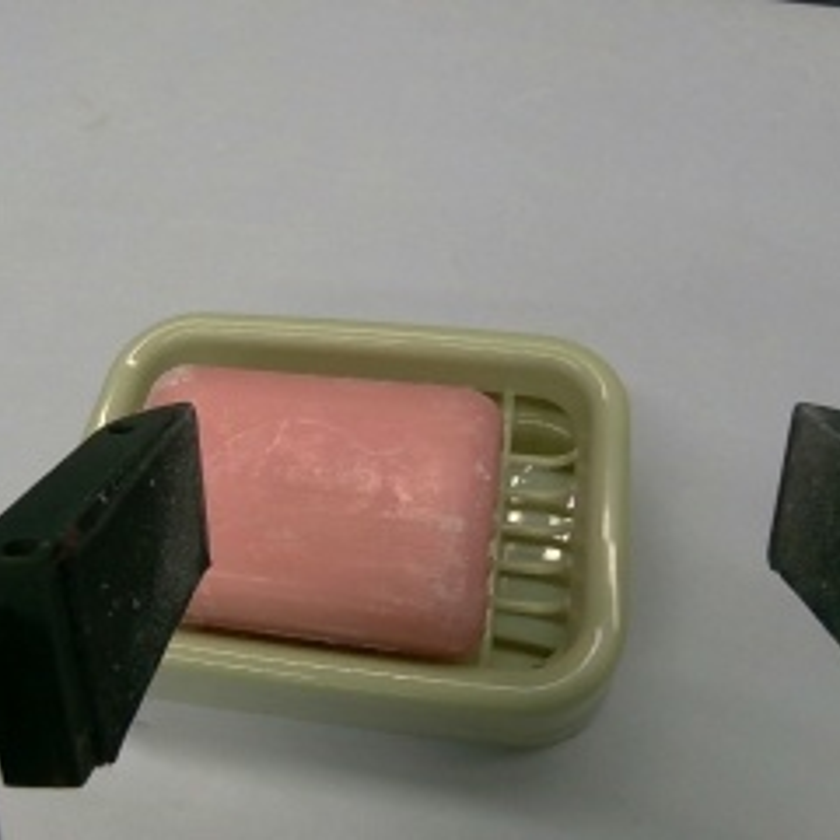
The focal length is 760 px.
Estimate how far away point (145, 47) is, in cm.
30.0
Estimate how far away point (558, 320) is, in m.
0.218
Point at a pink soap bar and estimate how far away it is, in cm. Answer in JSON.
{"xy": [348, 463], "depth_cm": 15.0}
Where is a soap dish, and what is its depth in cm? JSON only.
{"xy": [516, 698], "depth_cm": 13.8}
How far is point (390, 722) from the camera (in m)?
0.150
